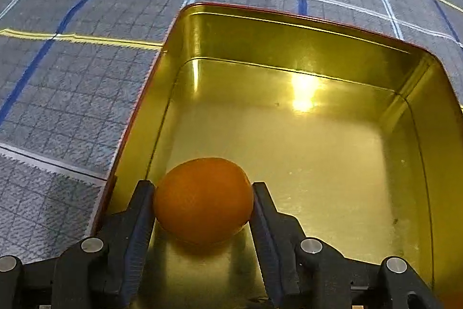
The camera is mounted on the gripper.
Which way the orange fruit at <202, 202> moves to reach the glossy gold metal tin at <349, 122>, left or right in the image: right.
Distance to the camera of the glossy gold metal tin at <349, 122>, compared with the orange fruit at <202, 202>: farther.
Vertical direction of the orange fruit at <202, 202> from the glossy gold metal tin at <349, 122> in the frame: down
